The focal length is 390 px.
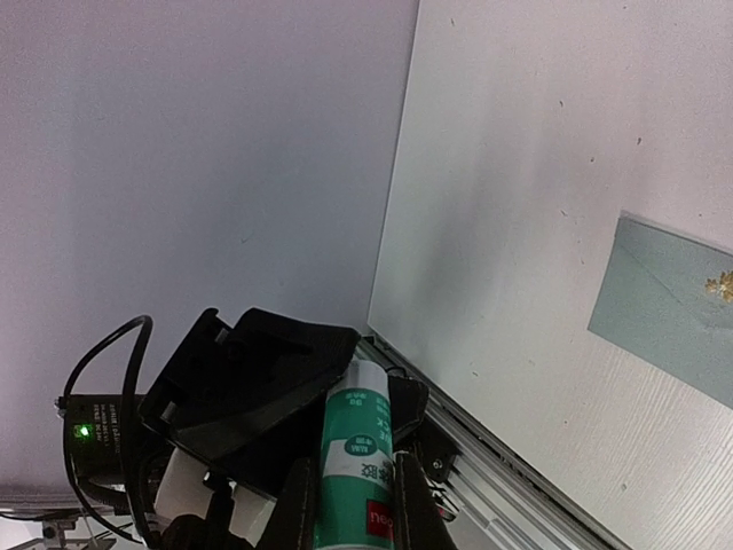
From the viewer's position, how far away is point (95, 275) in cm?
46.6

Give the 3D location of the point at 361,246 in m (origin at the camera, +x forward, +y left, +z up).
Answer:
(0.645, -0.005, 0.047)

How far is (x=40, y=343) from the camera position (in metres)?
0.449

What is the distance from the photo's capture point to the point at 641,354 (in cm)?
28.3

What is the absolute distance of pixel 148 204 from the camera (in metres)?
0.472

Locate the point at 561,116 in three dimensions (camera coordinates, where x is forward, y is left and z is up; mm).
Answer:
(349, -211, 165)

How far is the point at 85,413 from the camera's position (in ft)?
0.563

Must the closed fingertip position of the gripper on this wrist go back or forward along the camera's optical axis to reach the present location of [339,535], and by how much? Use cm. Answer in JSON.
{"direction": "back", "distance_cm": 2.3}

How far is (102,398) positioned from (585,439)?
413 millimetres

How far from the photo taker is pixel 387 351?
0.647 meters

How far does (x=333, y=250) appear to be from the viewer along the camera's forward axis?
0.624 meters

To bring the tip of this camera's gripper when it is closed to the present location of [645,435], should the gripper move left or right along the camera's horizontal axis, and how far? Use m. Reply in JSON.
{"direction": "right", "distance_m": 0.260}

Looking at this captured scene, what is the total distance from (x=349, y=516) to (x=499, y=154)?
1.433ft

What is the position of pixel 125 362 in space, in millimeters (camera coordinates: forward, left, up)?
(518, 354, -132)

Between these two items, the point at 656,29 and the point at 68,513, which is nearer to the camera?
the point at 656,29

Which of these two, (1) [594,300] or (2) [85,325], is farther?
(2) [85,325]

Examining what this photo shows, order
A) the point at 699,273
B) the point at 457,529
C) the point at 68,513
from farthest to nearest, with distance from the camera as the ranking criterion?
the point at 68,513
the point at 457,529
the point at 699,273

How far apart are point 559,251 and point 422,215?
0.235 m

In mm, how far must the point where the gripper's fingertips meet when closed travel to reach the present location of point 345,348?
36

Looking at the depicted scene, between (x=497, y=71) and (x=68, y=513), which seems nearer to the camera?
(x=497, y=71)

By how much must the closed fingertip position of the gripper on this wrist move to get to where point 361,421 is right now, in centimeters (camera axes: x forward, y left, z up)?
(0.7, -0.1, 1.3)

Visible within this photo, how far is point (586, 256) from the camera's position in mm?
336

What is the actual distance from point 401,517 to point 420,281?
50.8 cm

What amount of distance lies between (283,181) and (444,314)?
0.965ft

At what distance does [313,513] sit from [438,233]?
484mm

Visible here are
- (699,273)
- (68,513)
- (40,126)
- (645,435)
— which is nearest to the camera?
(699,273)

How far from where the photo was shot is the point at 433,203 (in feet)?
1.768
